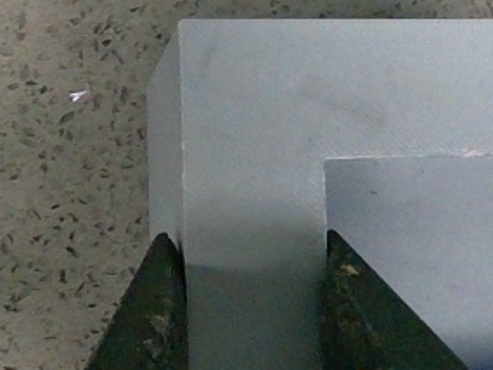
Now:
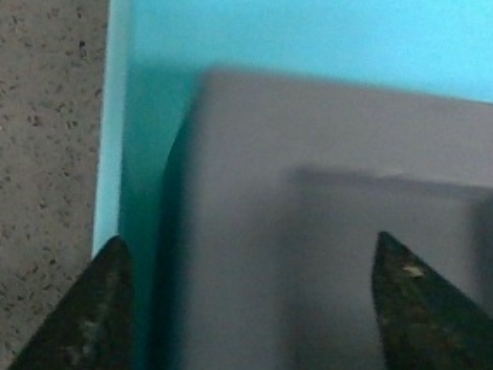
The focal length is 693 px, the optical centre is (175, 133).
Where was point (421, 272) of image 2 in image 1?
on the gripper
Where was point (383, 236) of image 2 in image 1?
on the gripper
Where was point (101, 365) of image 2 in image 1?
on the gripper
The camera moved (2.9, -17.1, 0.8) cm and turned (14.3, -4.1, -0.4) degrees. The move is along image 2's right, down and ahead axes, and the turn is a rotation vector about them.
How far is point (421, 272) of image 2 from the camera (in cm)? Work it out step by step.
Same point in image 1: it moves with the camera, so can't triangulate
Depth ≈ 9.0 cm
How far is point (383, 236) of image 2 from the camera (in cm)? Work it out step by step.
Same point in image 1: it moves with the camera, so can't triangulate
Depth ≈ 10.1 cm
